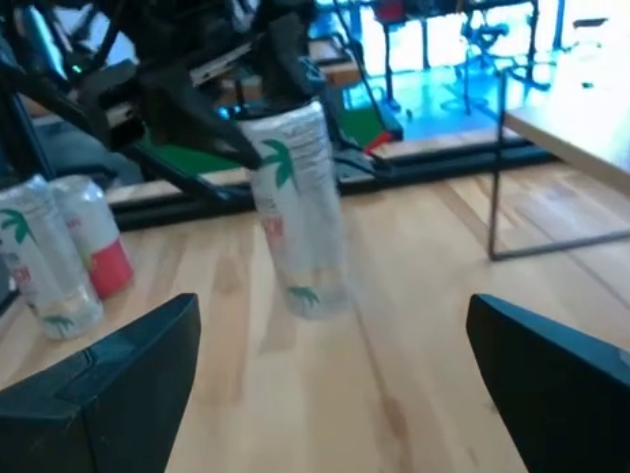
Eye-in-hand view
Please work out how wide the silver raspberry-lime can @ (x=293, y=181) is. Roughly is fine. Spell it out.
six centimetres
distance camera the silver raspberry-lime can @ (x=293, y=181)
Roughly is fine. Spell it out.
twenty-nine centimetres
